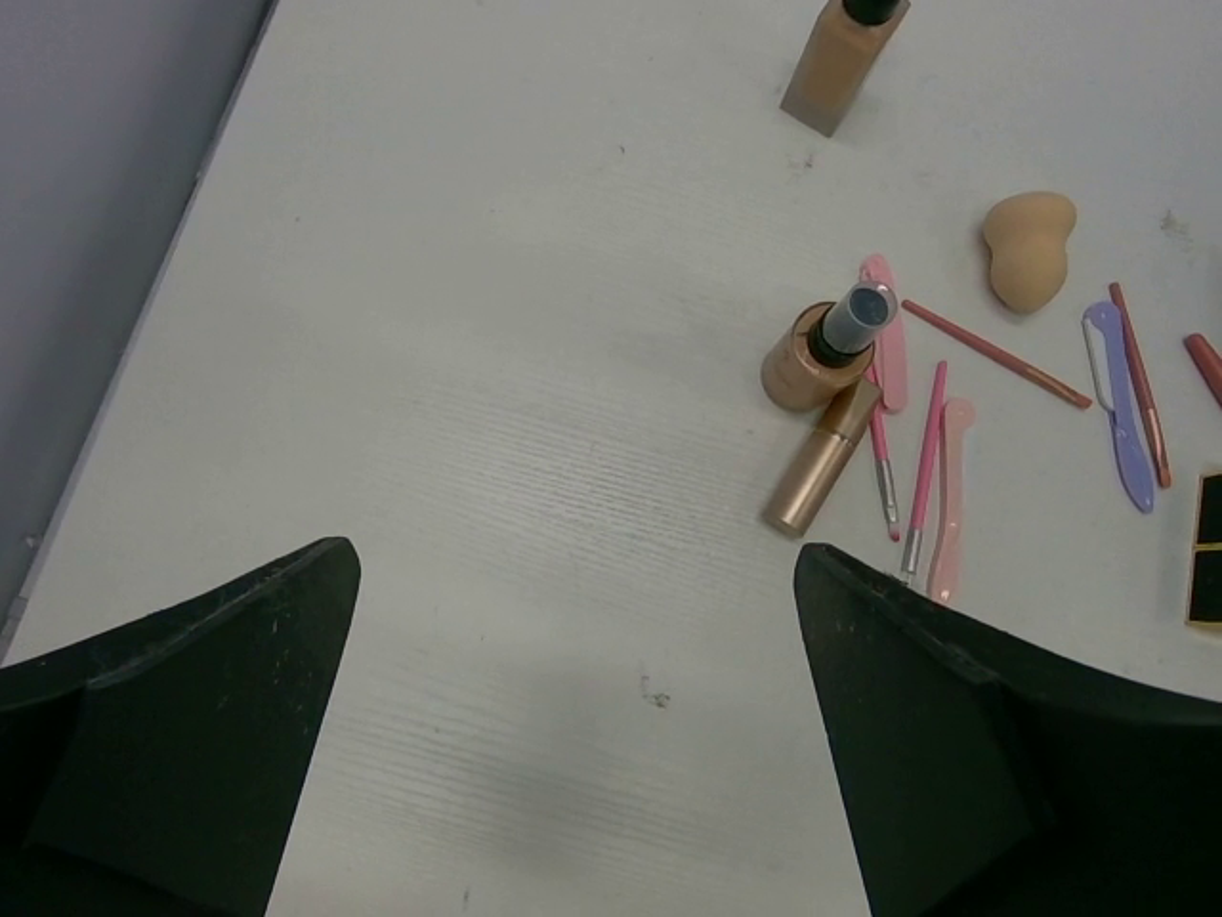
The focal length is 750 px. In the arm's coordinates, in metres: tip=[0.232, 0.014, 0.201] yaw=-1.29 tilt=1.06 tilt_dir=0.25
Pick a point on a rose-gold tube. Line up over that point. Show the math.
Rose-gold tube: pixel (825, 453)
Where the gripper would land: (570, 584)
Gap right in the image ≈ 0.113 m
Gap up in the image ≈ 0.058 m
Image right, in the arm's axes = (cos(yaw), sin(yaw)) = (cos(-1.29), sin(-1.29)) = (0.277, -0.961)
Image up, in the arm's axes = (-sin(yaw), cos(yaw)) = (0.961, 0.277)
Move = gap right * image right + gap up * image up = 0.113 * (0.277, -0.961) + 0.058 * (0.961, 0.277) = (0.087, -0.093) m
New position = tip + move = (0.232, 0.014) + (0.087, -0.093) = (0.319, -0.079) m
Distance to move = sqrt(0.087^2 + (-0.093)^2) = 0.127 m
Lined up before the move (within 0.02 m)? 0.127 >= 0.02, so no
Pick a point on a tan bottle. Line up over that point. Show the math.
Tan bottle: pixel (854, 29)
Where the gripper would land: (570, 584)
Gap right in the image ≈ 0.118 m
Gap up in the image ≈ 0.232 m
Image right, in the arm's axes = (cos(yaw), sin(yaw)) = (cos(-1.29), sin(-1.29)) = (0.277, -0.961)
Image up, in the arm's axes = (-sin(yaw), cos(yaw)) = (0.961, 0.277)
Move = gap right * image right + gap up * image up = 0.118 * (0.277, -0.961) + 0.232 * (0.961, 0.277) = (0.256, -0.049) m
New position = tip + move = (0.232, 0.014) + (0.256, -0.049) = (0.488, -0.035) m
Distance to move = sqrt(0.256^2 + (-0.049)^2) = 0.261 m
Lined up before the move (within 0.02 m)? 0.261 >= 0.02, so no
